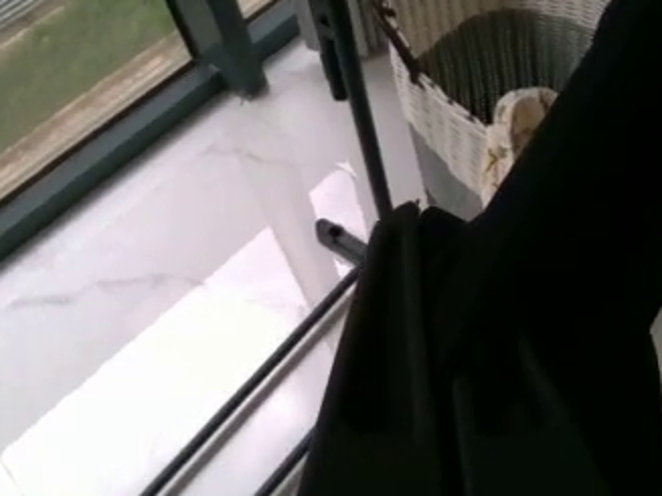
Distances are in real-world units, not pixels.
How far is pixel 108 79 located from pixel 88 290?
46.3cm

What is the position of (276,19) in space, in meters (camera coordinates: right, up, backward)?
(-0.131, 0.548, -1.583)

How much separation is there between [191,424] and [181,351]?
138 mm

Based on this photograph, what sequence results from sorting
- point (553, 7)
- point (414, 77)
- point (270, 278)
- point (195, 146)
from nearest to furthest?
point (414, 77)
point (553, 7)
point (270, 278)
point (195, 146)

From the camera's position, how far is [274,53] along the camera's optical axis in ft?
5.232

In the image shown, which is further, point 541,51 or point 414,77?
point 541,51

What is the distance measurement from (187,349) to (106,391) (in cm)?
15.0

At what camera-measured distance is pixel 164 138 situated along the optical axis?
148.1 cm

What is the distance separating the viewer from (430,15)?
0.996m

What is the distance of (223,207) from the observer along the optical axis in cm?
132.8

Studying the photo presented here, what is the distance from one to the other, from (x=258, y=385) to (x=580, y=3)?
2.496 feet

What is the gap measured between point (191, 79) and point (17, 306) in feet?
1.999

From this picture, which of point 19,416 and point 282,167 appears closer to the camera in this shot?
point 19,416

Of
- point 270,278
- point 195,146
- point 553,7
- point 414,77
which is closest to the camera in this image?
point 414,77

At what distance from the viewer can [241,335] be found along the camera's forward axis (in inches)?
45.03

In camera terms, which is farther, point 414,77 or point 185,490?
point 185,490

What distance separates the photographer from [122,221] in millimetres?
1356

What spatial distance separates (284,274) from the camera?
1203mm

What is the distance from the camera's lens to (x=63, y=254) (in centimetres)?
133.6

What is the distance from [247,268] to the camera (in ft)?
4.031

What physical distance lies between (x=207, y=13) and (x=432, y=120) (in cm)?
75.7

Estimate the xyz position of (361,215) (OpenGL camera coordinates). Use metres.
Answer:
(0.057, 0.061, -1.246)

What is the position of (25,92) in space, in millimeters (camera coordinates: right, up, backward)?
(-596, 305, -1309)
